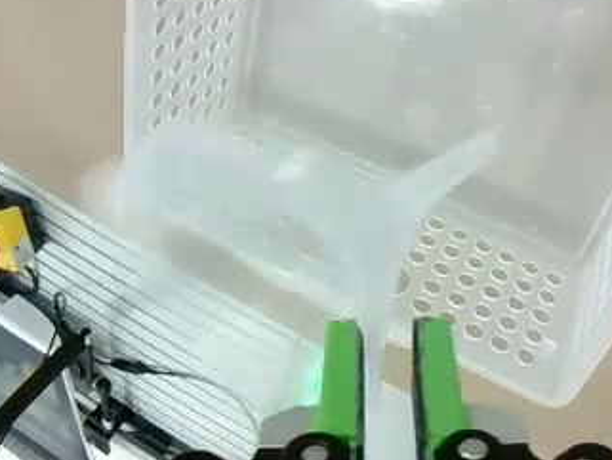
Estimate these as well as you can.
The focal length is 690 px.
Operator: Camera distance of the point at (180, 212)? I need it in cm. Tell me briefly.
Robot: Approximately 29.9 centimeters.
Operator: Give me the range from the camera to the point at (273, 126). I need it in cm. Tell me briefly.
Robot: Approximately 35.2 centimeters.
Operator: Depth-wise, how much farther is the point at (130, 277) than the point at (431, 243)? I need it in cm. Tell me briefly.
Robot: Close to 44.4 centimeters.
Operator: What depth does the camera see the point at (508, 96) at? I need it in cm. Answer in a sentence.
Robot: The depth is 28.1 centimeters.
